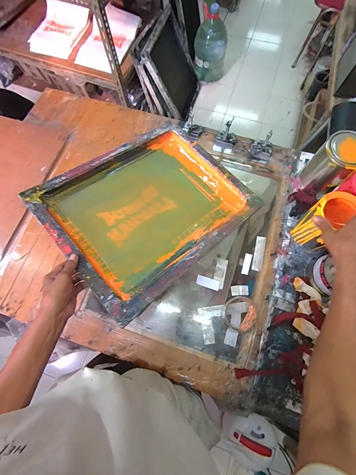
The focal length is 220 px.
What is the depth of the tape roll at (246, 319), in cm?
57.3
